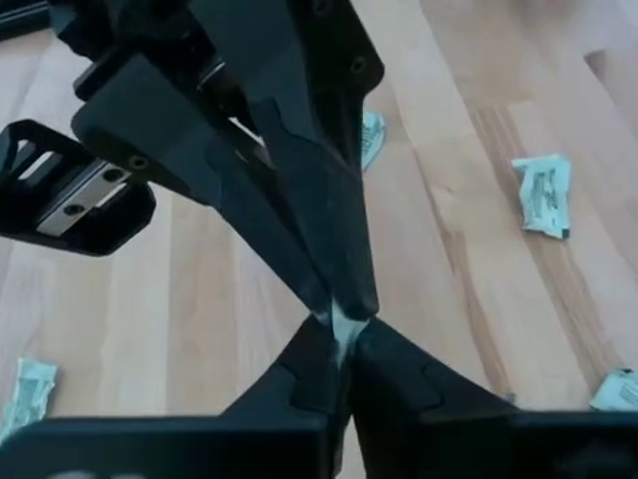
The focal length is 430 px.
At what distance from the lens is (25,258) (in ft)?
1.074

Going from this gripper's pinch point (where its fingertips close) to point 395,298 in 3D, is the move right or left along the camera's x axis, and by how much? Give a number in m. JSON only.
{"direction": "right", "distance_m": 0.042}

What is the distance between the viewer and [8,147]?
0.394ft

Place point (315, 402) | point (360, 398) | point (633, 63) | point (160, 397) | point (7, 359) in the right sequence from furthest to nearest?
point (633, 63)
point (7, 359)
point (160, 397)
point (360, 398)
point (315, 402)

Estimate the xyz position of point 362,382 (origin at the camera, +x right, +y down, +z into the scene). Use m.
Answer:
(0.008, 0.028, 0.085)

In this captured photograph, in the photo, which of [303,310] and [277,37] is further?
[303,310]

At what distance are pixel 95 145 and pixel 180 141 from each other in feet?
0.079

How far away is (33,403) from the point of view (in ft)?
0.861

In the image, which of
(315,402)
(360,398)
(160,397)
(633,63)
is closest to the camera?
(315,402)

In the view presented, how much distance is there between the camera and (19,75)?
459 millimetres

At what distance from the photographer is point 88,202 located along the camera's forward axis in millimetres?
135

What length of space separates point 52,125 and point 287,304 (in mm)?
315

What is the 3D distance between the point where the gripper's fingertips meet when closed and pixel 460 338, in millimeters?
158

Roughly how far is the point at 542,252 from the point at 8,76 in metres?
0.555

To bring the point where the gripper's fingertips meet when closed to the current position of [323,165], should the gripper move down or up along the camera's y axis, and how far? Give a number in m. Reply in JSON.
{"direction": "up", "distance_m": 0.036}

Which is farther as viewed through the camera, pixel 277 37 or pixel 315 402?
pixel 277 37

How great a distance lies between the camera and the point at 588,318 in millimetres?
237

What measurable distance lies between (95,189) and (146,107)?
0.047 meters

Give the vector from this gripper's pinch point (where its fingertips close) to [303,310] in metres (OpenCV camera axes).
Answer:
(-0.014, 0.024, 0.158)

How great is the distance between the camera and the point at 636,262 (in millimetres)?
249

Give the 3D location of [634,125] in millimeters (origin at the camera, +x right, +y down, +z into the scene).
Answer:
(209, -75, 296)

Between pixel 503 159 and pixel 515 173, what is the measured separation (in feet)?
0.046

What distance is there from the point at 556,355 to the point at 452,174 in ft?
0.429

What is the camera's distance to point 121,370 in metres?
0.267

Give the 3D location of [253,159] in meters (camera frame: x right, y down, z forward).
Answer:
(-0.016, -0.019, 0.101)

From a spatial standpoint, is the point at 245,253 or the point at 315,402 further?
the point at 245,253

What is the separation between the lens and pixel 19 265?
0.325 meters
